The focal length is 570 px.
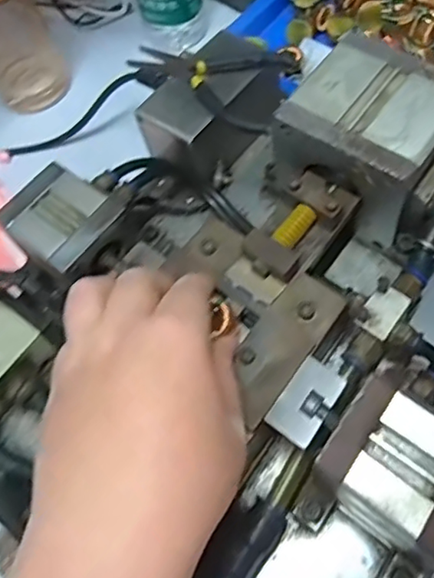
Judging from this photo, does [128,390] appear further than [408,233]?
No

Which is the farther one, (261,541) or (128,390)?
(261,541)

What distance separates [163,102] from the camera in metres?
0.391

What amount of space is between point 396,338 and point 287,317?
0.064 m

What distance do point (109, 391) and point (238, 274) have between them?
0.440 ft

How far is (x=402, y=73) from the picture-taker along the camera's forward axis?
0.341 meters

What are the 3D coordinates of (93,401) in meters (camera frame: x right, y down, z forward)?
(-0.046, 0.041, 0.227)

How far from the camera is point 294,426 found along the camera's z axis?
11.75 inches

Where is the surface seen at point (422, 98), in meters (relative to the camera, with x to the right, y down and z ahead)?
(0.124, -0.115, 0.325)

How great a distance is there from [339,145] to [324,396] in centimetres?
14.0

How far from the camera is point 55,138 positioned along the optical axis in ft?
1.719

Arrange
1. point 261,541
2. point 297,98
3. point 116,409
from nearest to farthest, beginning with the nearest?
point 116,409
point 261,541
point 297,98

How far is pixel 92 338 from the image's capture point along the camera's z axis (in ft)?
0.826

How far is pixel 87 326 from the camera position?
0.259m

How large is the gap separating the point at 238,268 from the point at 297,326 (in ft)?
0.167

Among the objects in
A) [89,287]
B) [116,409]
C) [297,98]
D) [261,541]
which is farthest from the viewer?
[297,98]

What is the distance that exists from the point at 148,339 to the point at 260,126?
7.27 inches

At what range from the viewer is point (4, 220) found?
0.351 m

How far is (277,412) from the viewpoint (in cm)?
30.2

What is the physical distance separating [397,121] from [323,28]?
0.841 feet

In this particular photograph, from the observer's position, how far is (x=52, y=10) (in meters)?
0.581

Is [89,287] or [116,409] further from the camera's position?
[89,287]

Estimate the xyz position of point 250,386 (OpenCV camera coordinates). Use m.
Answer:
(0.018, 0.049, 0.309)
